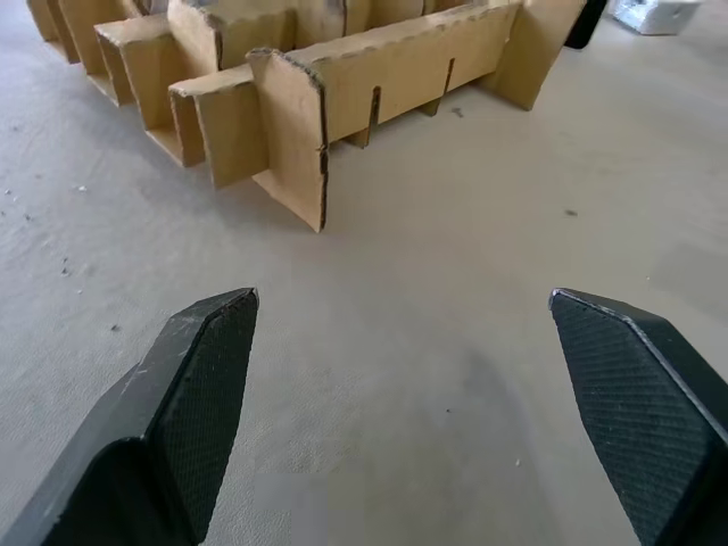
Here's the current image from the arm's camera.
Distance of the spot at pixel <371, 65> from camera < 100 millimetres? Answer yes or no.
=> no
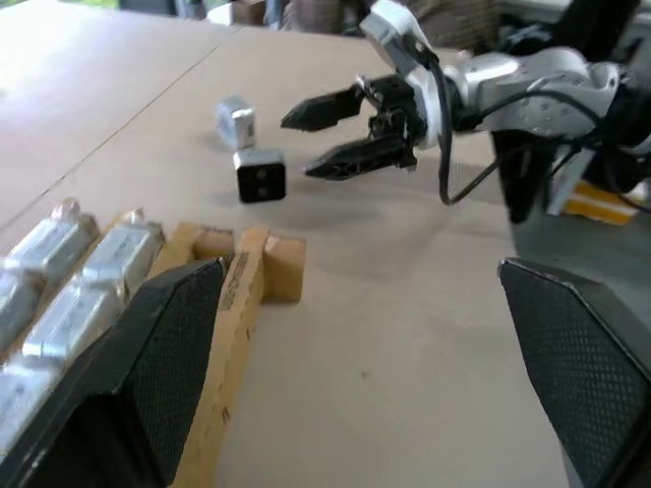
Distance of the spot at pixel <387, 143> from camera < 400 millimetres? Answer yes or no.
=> yes
